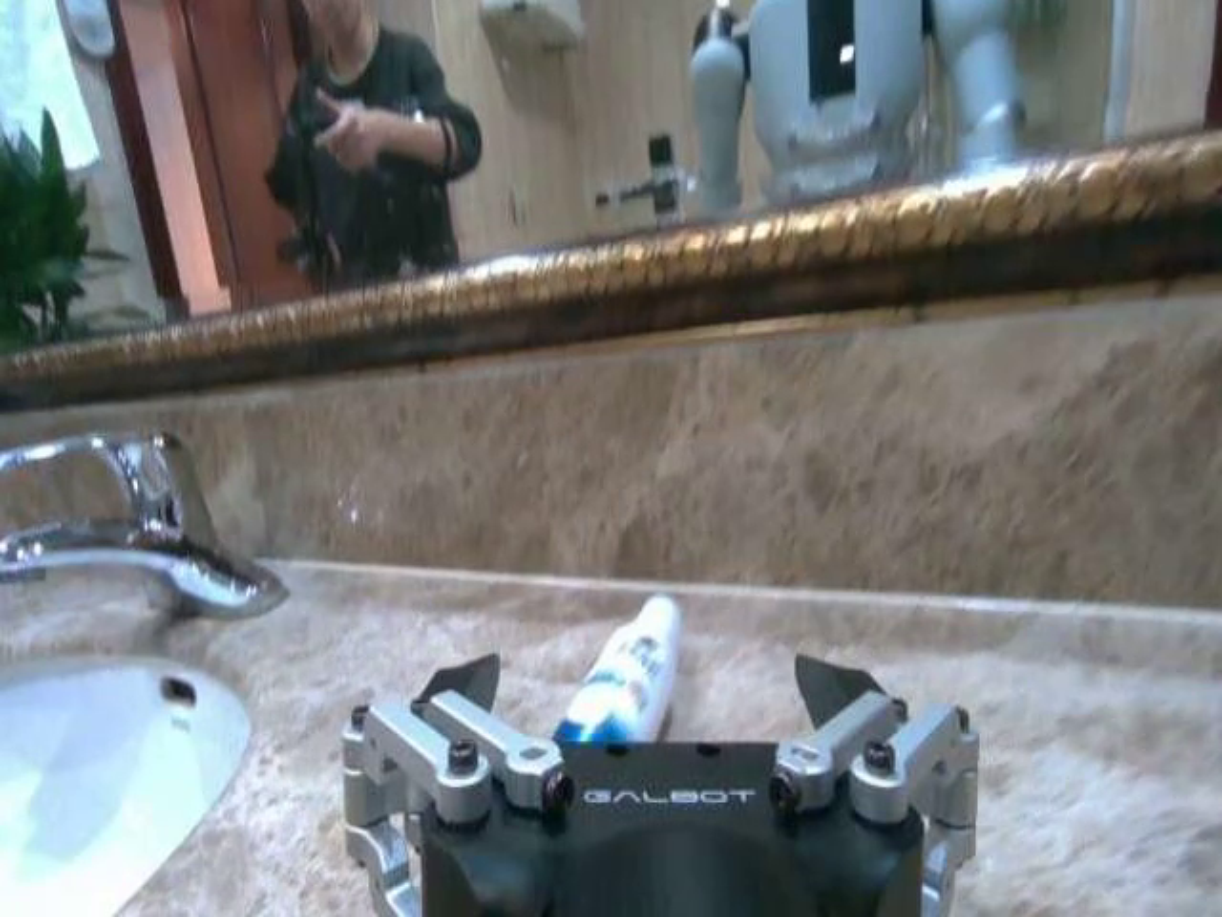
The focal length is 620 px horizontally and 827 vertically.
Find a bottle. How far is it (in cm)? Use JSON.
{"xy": [627, 673], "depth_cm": 27.7}
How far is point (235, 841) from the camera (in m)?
0.283
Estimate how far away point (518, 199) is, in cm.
244.4
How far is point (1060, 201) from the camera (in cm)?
29.7
